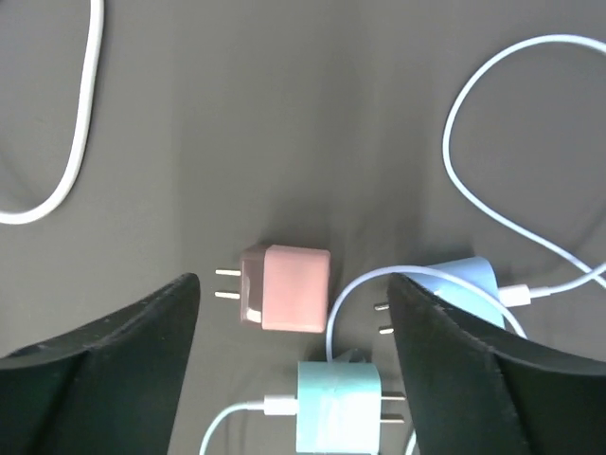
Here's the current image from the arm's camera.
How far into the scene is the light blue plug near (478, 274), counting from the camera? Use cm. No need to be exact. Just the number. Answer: 17
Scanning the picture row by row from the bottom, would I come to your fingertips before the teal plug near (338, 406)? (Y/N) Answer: N
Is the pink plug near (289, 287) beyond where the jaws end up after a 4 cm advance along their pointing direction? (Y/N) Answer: N
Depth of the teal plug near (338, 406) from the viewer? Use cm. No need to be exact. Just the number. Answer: 18
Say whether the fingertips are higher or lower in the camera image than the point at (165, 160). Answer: lower
